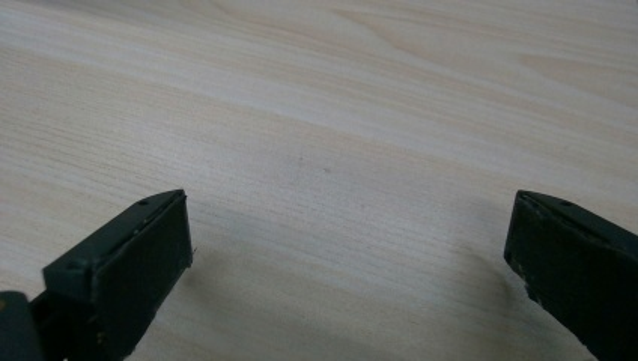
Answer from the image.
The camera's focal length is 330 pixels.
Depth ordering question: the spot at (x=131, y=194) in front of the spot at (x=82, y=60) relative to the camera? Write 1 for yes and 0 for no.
1

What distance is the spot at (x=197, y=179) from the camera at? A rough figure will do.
114 mm

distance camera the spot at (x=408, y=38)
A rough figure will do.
151 mm

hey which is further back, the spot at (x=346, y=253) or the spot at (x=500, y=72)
the spot at (x=500, y=72)

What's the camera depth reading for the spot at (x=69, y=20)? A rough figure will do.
155 mm

